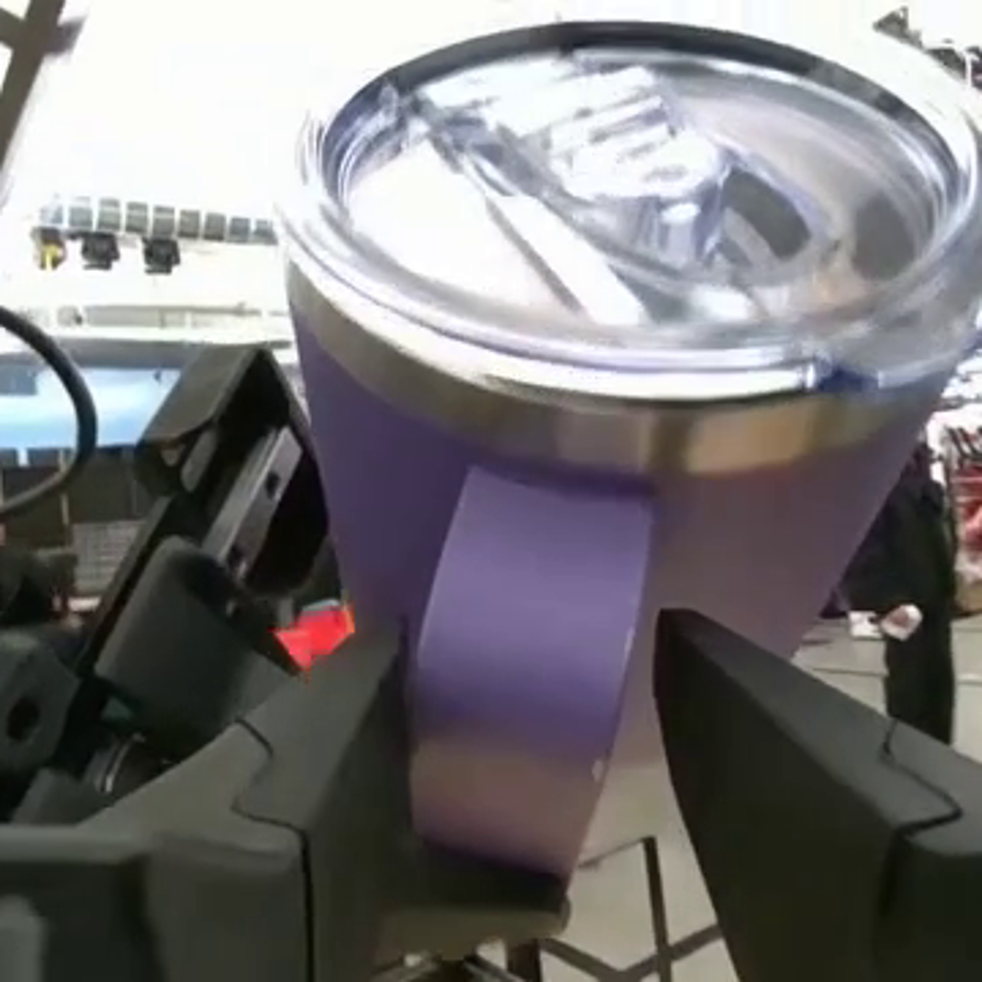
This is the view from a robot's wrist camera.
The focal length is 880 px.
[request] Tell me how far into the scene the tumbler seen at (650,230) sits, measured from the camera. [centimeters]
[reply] 10.3
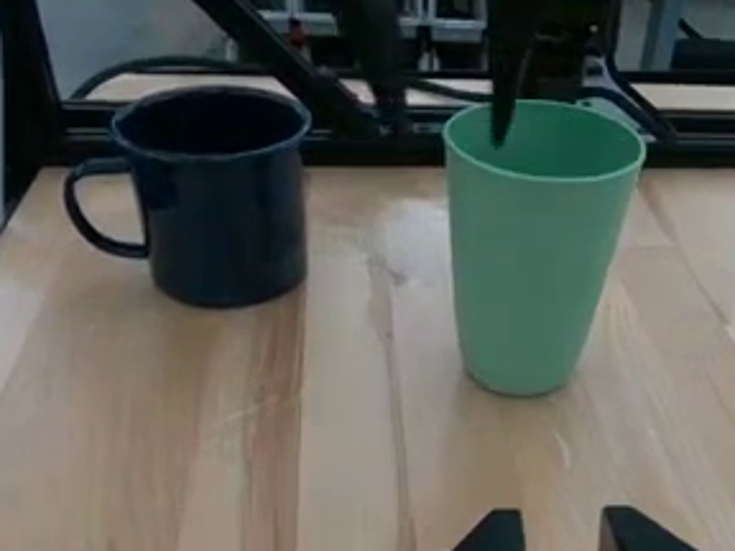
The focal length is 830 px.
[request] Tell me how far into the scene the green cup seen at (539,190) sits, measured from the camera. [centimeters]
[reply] 32.1
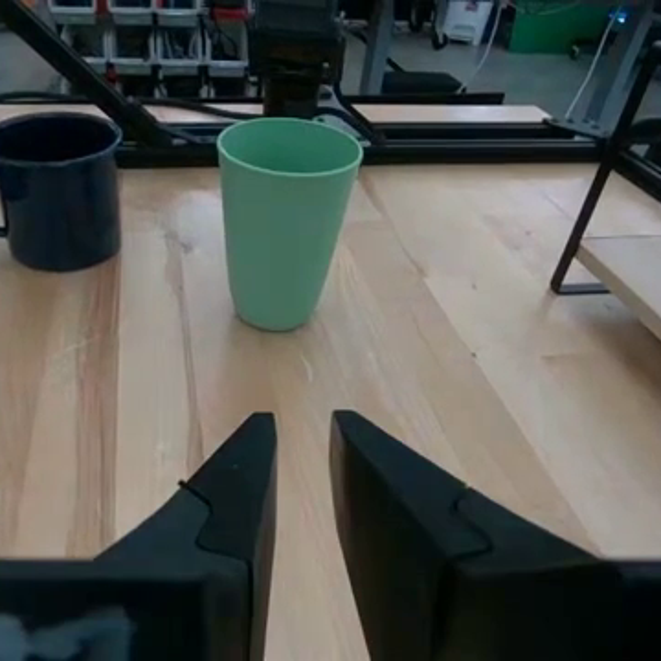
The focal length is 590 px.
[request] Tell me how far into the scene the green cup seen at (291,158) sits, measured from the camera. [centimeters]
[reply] 39.1
